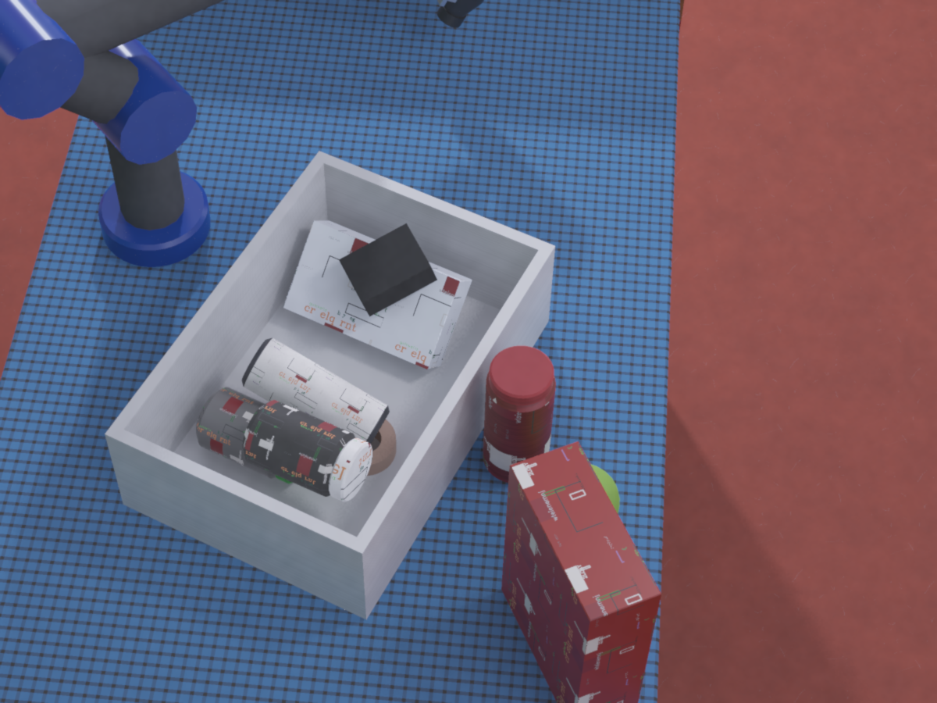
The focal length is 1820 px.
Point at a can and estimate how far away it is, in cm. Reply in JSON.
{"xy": [313, 390], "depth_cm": 168.1}
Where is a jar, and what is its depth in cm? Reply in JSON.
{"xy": [307, 451], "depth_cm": 160.5}
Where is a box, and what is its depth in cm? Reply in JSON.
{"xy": [388, 269], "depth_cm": 174.0}
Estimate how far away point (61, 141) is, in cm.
303.4
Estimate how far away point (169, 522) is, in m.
1.690
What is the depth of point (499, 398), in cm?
162.9
